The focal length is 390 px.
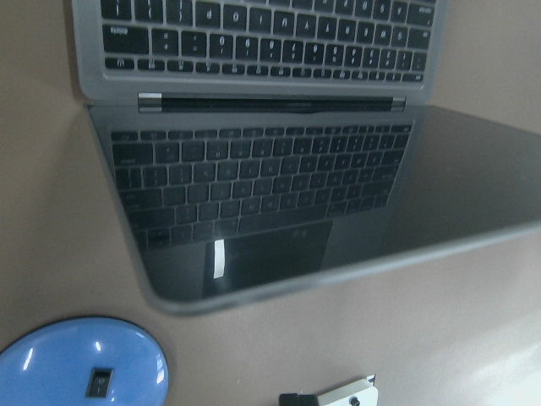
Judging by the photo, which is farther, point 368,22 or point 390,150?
point 368,22

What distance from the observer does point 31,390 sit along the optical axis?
0.888 feet

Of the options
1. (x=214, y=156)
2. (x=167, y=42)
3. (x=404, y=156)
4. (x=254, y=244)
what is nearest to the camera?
(x=254, y=244)

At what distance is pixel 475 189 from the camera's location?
159 mm

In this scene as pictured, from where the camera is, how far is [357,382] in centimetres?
47.1

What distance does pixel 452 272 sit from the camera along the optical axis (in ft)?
1.646

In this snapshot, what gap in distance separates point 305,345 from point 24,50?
0.354 meters

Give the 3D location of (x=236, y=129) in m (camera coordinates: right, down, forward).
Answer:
(-0.020, -0.043, 0.223)

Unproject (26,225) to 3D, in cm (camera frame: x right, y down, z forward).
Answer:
(-16.0, 1.3, 25.7)

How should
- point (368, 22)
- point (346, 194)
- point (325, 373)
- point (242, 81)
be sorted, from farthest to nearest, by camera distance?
point (325, 373) → point (368, 22) → point (242, 81) → point (346, 194)

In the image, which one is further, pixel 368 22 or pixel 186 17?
pixel 368 22

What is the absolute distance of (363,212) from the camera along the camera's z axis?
0.129 metres

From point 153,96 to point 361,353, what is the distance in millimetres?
372

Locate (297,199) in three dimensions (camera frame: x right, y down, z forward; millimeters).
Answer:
(9, -2, 135)

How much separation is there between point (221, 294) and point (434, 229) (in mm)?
72

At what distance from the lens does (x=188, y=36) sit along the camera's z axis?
25.8 cm

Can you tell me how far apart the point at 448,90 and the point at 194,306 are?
0.397 metres

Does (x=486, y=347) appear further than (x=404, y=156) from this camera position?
Yes

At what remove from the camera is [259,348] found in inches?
15.25

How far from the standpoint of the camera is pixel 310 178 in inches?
6.21

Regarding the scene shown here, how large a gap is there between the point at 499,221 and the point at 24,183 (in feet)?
0.856

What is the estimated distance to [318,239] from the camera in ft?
0.357

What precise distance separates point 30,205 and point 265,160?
0.174m
